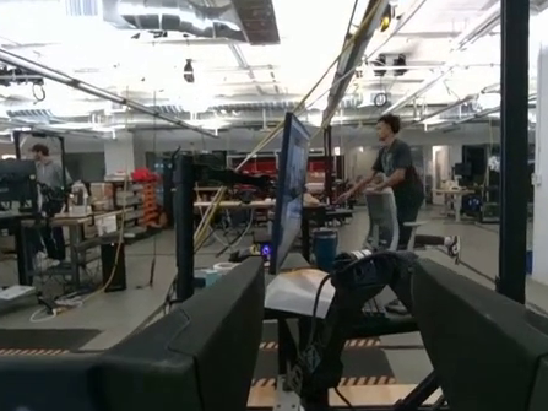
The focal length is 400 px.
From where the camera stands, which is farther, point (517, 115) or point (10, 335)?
point (10, 335)

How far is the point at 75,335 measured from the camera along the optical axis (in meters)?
3.264

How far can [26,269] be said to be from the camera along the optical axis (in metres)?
4.218

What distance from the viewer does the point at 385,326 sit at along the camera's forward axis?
1.080 metres

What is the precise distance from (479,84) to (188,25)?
3.873 m

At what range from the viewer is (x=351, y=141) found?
5591 millimetres

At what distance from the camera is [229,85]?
216.71 inches

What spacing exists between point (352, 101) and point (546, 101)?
2494mm

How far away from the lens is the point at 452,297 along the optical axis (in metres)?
0.079

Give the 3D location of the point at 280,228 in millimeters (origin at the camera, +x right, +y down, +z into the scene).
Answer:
(18, 63, 1080)

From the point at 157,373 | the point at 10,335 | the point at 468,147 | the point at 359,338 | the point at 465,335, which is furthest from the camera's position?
the point at 468,147

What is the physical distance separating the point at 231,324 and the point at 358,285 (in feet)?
1.745

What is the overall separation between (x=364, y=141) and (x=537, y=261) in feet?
8.823

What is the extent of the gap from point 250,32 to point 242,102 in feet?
6.004

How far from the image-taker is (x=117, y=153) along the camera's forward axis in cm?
569.5

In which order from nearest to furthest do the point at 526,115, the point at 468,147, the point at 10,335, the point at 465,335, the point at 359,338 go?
the point at 465,335 < the point at 526,115 < the point at 359,338 < the point at 10,335 < the point at 468,147

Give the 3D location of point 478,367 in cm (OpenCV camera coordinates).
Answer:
(3.7, 3.0, 6.9)

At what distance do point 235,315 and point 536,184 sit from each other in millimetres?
4462

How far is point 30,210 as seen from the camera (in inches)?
158.96

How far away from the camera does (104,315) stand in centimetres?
364.4

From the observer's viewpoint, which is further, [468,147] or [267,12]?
[468,147]

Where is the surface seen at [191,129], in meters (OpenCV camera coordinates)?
(-1.165, -1.089, 5.782)
